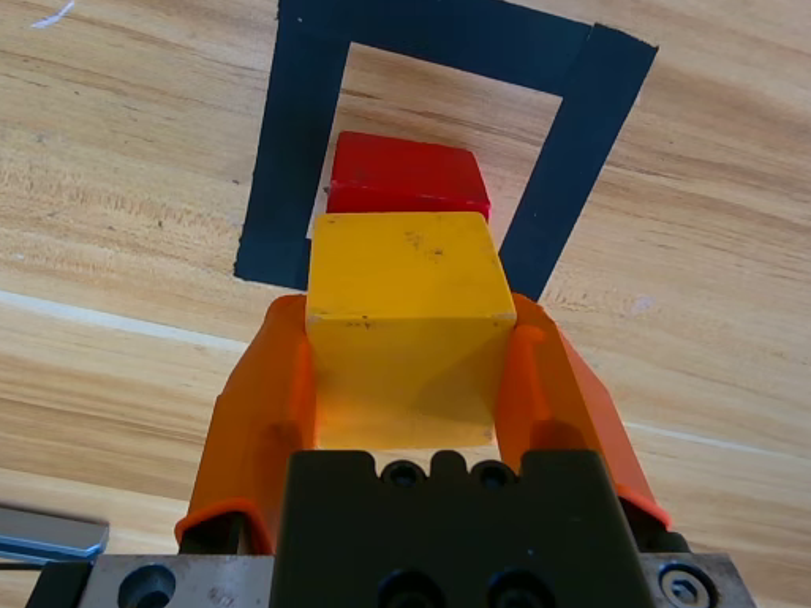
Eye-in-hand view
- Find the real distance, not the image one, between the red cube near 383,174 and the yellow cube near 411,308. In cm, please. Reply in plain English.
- Going straight from the red cube near 383,174 to the yellow cube near 411,308 covers 5.0 centimetres.
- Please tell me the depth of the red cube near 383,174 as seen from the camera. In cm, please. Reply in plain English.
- The camera sees the red cube near 383,174 at a depth of 15.8 centimetres.
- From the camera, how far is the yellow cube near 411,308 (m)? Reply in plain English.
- The depth of the yellow cube near 411,308 is 0.120 metres.
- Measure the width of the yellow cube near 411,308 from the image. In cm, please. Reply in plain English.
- Measured across, the yellow cube near 411,308 comes to 4.0 centimetres.
